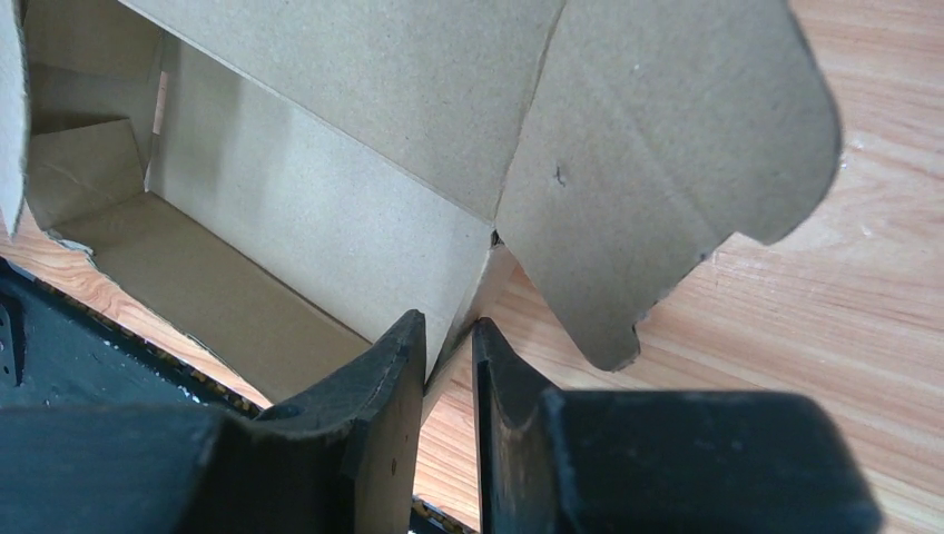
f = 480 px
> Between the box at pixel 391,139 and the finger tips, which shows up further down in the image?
the finger tips
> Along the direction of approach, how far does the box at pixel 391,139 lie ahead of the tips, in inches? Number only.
0.6
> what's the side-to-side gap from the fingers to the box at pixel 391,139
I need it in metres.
left: 0.012
